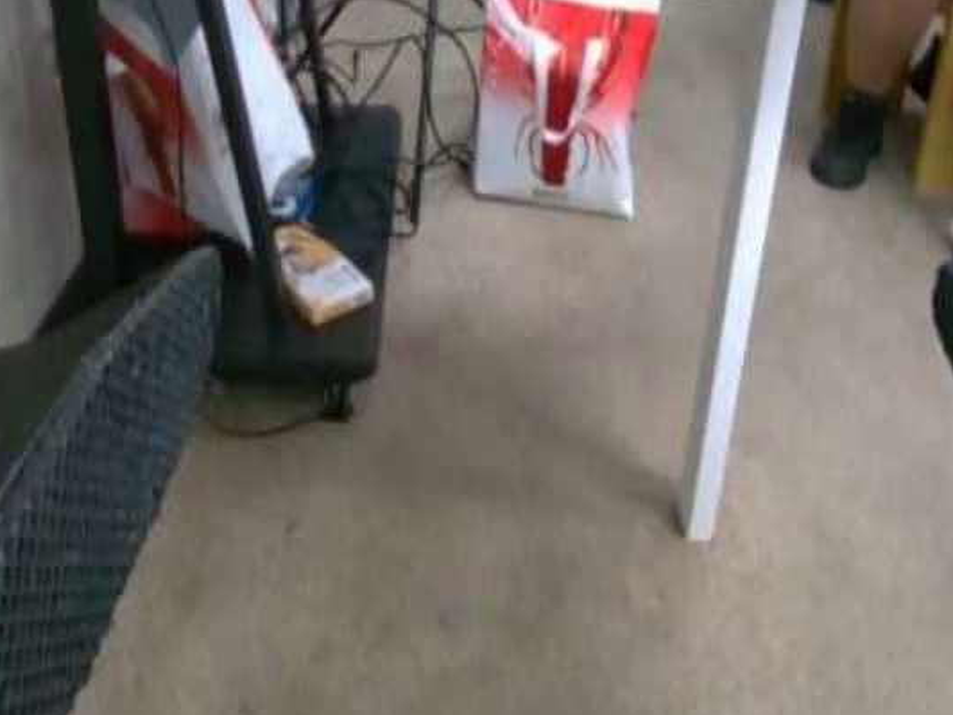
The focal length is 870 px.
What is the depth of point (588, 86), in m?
1.464
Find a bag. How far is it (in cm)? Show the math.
Position in the image: (570, 36)
Edges: (481, 78), (636, 99)
Size in pixels = sqrt((636 - 481)^2 + (99 - 78)^2) = 156 px
True size: about 26.6 cm
Depth = focal length * true size / size in pixels = 870 * 26.6 / 156 = 148.3 cm
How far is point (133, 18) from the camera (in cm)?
103.1
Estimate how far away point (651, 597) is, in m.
0.910
